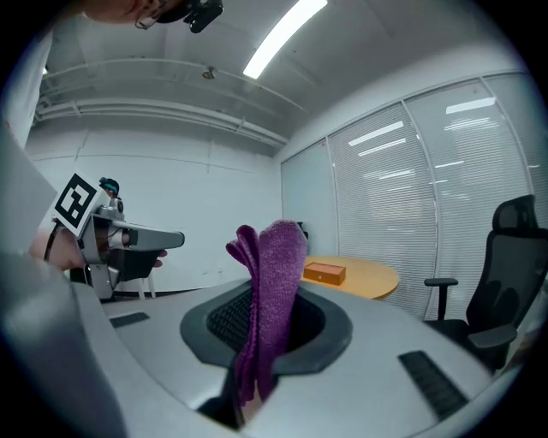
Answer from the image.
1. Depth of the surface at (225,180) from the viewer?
The surface at (225,180) is at a depth of 227 cm.
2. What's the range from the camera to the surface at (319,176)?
The distance from the camera to the surface at (319,176) comes out to 190 cm.
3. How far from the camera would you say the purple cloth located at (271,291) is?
The purple cloth located at (271,291) has a depth from the camera of 8 cm.
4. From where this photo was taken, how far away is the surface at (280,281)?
Along the camera's viewing axis, the surface at (280,281) is 8 cm out.
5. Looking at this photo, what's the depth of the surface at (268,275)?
From the look of it, the surface at (268,275) is 8 cm from the camera.
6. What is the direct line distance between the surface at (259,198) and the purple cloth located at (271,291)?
The segment joining the surface at (259,198) and the purple cloth located at (271,291) has a length of 258 cm.
